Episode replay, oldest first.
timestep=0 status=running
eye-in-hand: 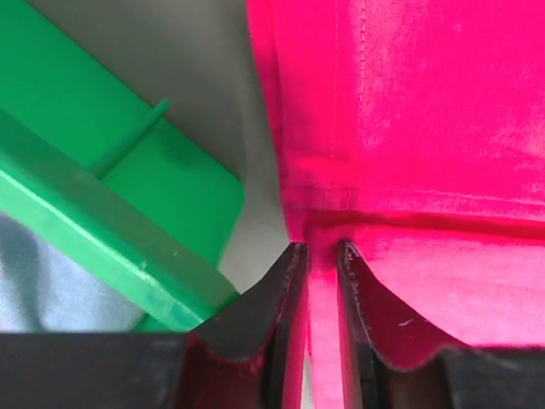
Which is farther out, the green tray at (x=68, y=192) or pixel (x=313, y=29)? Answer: pixel (x=313, y=29)
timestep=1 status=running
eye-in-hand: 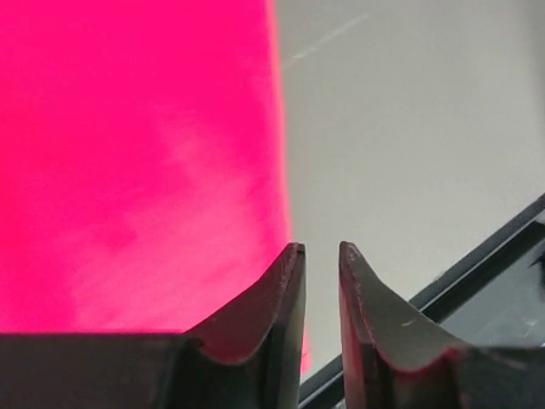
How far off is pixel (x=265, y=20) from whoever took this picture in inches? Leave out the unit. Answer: 7.6
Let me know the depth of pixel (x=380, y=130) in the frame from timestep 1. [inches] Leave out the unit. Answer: 9.5
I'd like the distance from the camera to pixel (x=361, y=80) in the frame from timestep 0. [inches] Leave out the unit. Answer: 4.8
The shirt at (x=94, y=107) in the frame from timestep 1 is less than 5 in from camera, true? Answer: No
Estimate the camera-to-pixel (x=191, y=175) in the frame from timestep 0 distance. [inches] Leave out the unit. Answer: 5.2
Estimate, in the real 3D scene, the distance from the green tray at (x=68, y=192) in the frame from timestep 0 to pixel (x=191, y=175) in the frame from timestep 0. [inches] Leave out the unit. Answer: 1.8
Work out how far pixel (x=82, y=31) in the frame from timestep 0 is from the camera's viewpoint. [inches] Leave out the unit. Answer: 5.3
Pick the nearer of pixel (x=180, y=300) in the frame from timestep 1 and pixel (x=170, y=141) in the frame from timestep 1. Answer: pixel (x=170, y=141) in the frame from timestep 1
